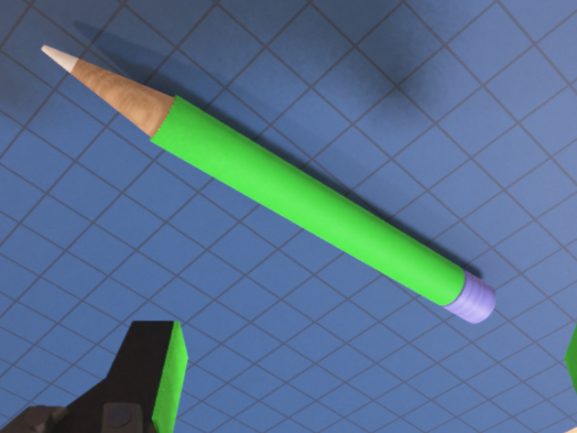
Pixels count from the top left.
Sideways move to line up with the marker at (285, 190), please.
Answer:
Approximately 22mm left.
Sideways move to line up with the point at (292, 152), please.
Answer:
Approximately 20mm left.
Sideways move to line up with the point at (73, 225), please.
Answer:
Approximately 87mm left.
